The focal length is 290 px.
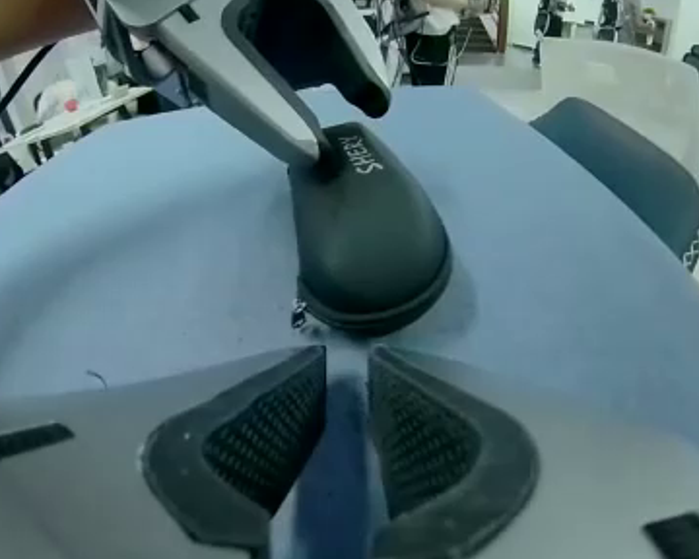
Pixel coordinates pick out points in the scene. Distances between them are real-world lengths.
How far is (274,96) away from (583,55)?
2.373 ft

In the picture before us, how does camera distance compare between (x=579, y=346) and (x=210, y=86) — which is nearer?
(x=210, y=86)

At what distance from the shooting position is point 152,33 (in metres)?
0.083

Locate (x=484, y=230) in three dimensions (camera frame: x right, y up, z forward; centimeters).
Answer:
(9.4, 3.1, 19.2)

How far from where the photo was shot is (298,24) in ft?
0.407

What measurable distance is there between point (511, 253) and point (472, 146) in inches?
6.50

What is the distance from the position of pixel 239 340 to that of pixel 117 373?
0.236ft

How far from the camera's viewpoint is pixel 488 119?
329 millimetres

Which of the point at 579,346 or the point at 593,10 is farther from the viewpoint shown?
the point at 593,10

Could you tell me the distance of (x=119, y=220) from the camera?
23.4 centimetres

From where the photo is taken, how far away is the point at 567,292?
14.8cm

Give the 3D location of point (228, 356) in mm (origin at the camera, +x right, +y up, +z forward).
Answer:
(-60, -40, 145)

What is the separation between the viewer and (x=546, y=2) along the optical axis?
269.0cm

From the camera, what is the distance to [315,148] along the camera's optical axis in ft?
0.380

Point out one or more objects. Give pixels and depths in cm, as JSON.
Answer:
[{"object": "case", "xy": [371, 243], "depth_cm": 12.0}]

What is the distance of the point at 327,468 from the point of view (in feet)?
0.412

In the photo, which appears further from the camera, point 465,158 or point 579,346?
point 465,158
